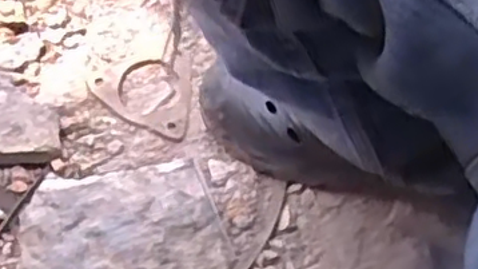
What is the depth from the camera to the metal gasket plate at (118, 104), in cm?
69.5
